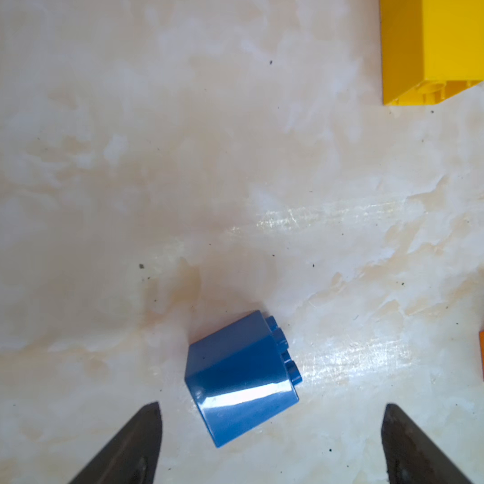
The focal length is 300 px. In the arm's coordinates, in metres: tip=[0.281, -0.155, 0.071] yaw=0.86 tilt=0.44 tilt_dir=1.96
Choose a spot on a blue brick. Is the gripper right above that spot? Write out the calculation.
Blue brick: pixel (240, 379)
Spot straight below the gripper: (257, 375)
Error right in the picture ≈ -0.007 m
Error up in the picture ≈ -0.002 m
Picture right, in the arm's axes = (cos(yaw), sin(yaw)) = (cos(0.86), sin(0.86)) = (0.652, 0.758)
Picture up, in the arm's axes = (-sin(yaw), cos(yaw)) = (-0.758, 0.652)
Move = error right × picture right + error up × picture up = -0.007 × (0.652, 0.758) + (-0.002) × (-0.758, 0.652) = (-0.003, -0.007) m
New position = tip + move = (0.281, -0.155) + (-0.003, -0.007) = (0.278, -0.162) m
Distance to move = √((-0.003)² + (-0.007)²) = 0.008 m
Lined up (within 0.02 m)? 0.008 < 0.02, so yes
